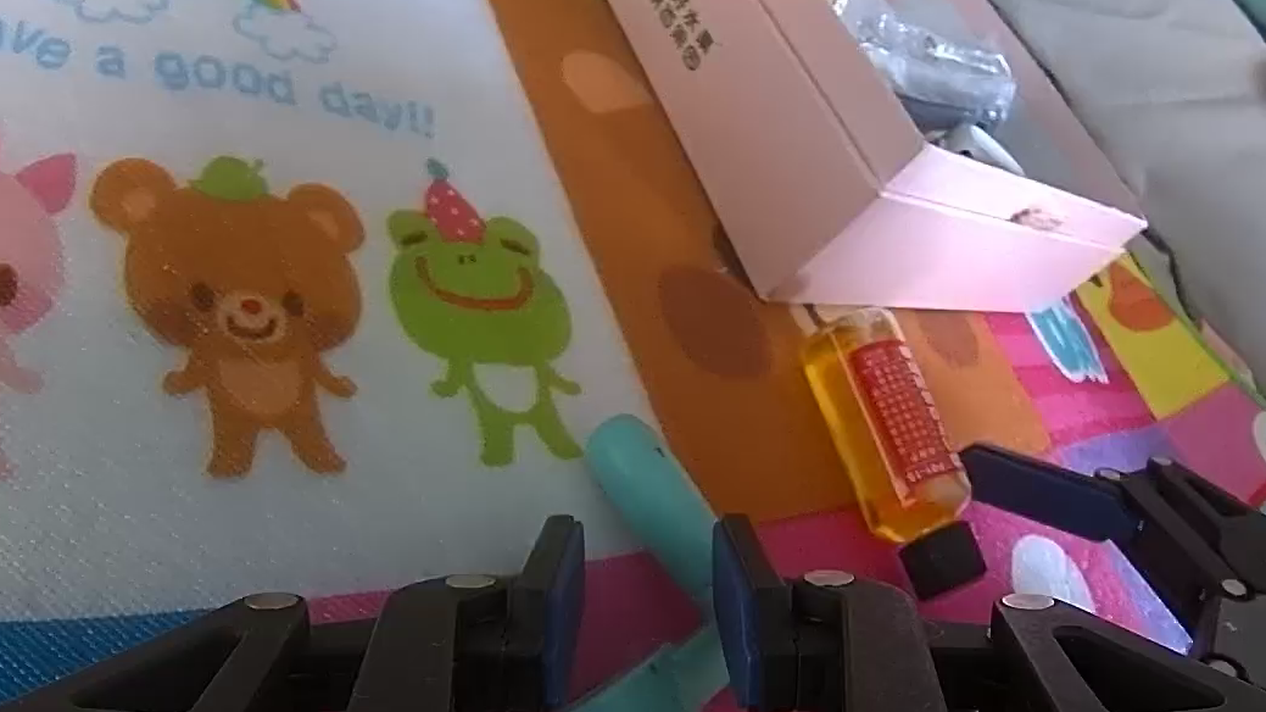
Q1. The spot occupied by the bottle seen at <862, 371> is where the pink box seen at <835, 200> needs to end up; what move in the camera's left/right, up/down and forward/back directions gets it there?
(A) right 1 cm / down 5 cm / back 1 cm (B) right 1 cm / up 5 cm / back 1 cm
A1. A

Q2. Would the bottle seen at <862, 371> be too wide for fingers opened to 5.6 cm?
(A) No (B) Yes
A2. A

